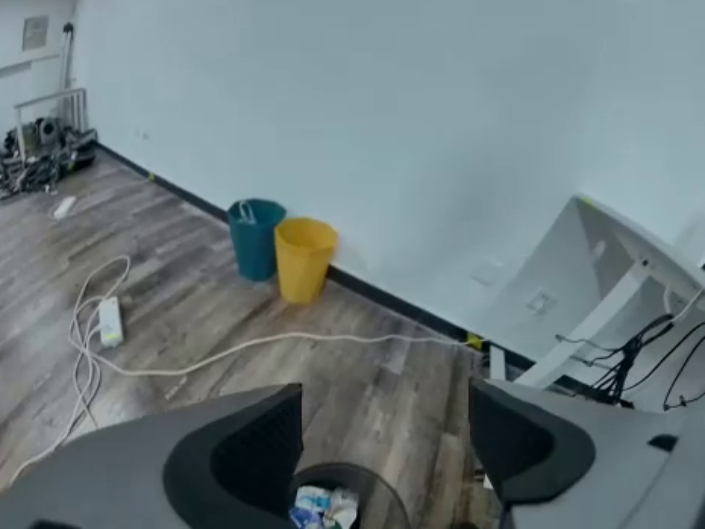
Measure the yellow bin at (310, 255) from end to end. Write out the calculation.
Physical size ≈ 35.5 cm
Opposite edges: (306, 219), (306, 302)
Size in the image = 302 - 219 = 83 px
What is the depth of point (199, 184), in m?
1.169
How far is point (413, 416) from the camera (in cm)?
72.0
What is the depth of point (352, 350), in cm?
86.1
